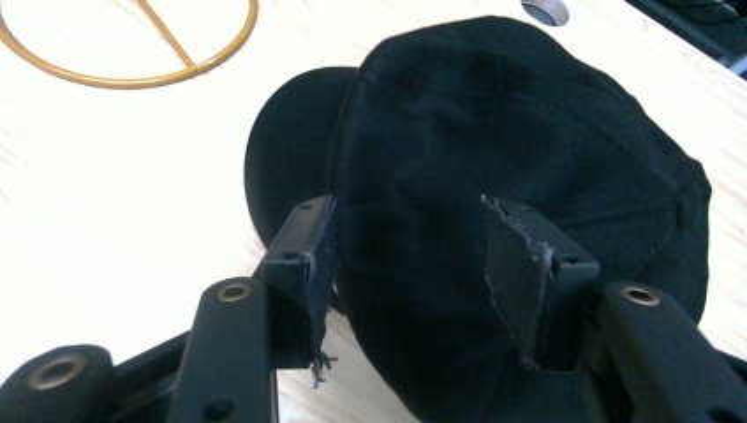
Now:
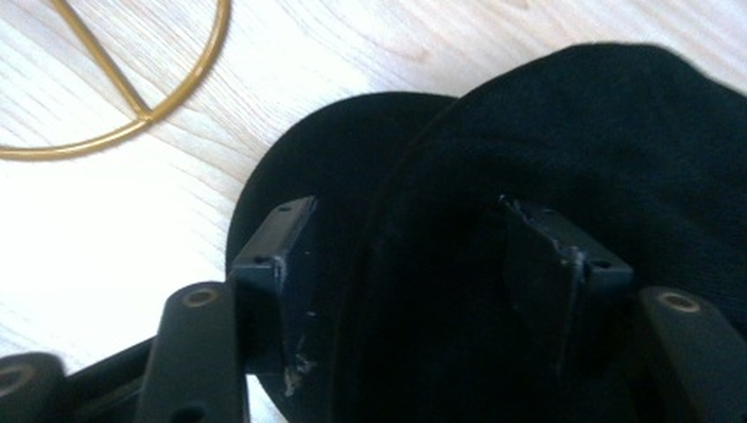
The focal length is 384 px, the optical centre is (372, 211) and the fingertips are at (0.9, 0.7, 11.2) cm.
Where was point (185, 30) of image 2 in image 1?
[227, 20]
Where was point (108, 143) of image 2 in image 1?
[163, 82]
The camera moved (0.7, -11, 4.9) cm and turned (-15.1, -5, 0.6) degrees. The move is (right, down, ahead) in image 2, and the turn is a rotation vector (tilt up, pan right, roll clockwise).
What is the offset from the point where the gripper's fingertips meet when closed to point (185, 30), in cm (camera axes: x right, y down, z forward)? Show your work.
Same point in image 1: (227, 20)
Lens distortion: small
With the camera's turn undone = (227, 20) rotated by (15.1, 5, -0.6) degrees = (238, -118)
Shift in y = -118 - 30 = -148 px
Pixels from centre = -118 - 211 = -329 px
Depth = (focal length × move down - pixels from centre × move ahead) / shift = (384 × (-11) - (-329) × 4.9) / (-148) = (-4224 - (-1612.1)) / (-148) = -2611.9 / (-148) = 17.6 cm
Right of the camera = (x - centre x) × depth / focal length = (185 - 372) × 17.6 / 384 = -8.6 cm
Down from the camera = (y - centre y) × depth / focal length = (30 - 211) × 17.6 / 384 = -8.3 cm
Offset = (right, down, depth) - fingertips = (-8.6, -8.3, 17.6) - (0.9, 0.7, 11.2) = (-9.5, -9.0, 6.4) cm
Between the fingers? no
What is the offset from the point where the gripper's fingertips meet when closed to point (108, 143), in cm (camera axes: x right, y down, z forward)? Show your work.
Same point in image 1: (163, 82)
Lens distortion: small
With the camera's turn undone = (163, 82) rotated by (15.1, 5, -0.6) degrees = (178, -33)
Shift in y = -33 - 143 = -176 px
Pixels from centre = -33 - 211 = -244 px
Depth = (focal length × move down - pixels from centre × move ahead) / shift = (384 × (-11) - (-244) × 4.9) / (-176) = (-4224 - (-1195.6)) / (-176) = -3028.4 / (-176) = 17.2 cm
Right of the camera ≈ -12.0 cm
Down from the camera ≈ -3.1 cm
Offset = (right, down, depth) - fingertips = (-12.0, -3.1, 17.2) - (0.9, 0.7, 11.2) = (-12.9, -3.8, 6.0) cm
Between the fingers? no
